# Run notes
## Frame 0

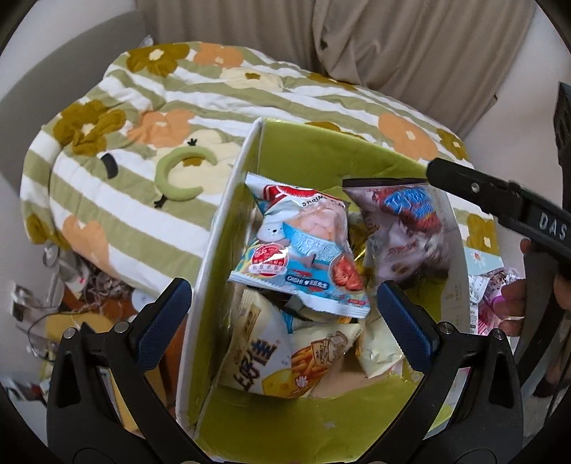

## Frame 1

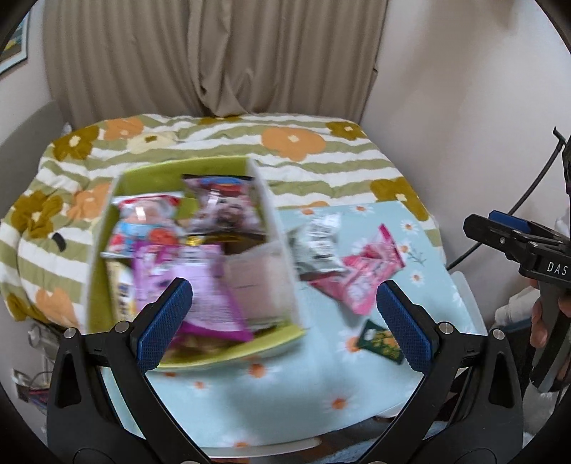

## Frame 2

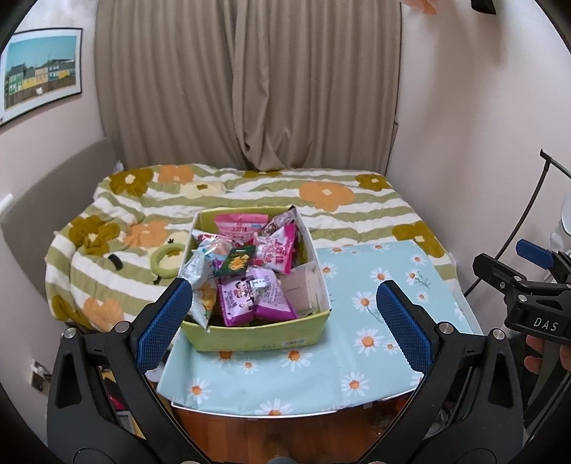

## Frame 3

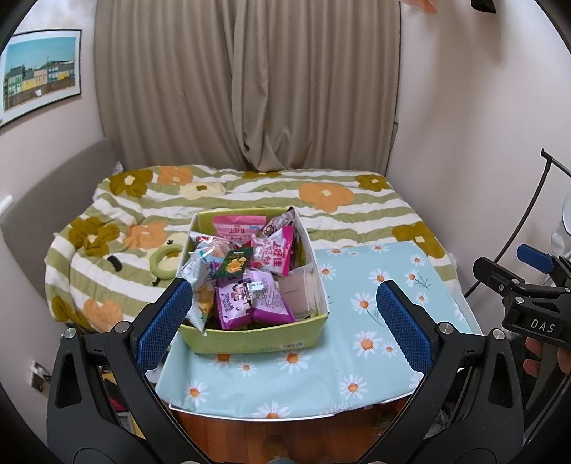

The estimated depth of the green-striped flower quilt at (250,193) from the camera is 123 centimeters.
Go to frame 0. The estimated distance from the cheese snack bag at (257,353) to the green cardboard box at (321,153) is 23 centimeters.
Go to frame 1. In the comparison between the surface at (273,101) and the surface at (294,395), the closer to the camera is the surface at (294,395).
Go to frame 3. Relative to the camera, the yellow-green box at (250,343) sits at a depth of 33 centimeters.
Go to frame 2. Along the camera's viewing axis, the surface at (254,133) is 131 centimeters out.
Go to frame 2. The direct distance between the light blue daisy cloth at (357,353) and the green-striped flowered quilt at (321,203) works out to 84 centimeters.
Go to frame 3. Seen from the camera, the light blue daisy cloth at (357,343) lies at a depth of 39 centimeters.
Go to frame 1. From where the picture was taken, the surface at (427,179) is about 91 centimeters away.
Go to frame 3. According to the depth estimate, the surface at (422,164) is 115 centimeters from the camera.
